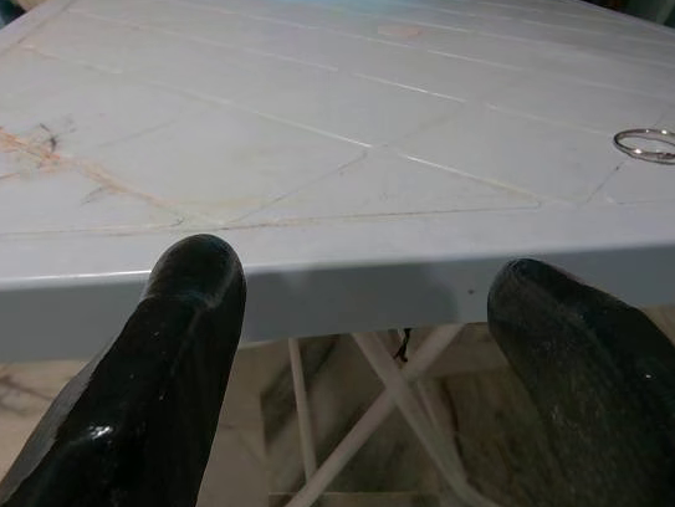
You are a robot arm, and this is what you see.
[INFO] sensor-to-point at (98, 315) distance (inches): 8.0
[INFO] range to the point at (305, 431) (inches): 33.8
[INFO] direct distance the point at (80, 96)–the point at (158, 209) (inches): 6.6
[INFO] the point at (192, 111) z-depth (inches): 13.2
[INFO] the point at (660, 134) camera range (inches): 13.4
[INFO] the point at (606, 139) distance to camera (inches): 13.0
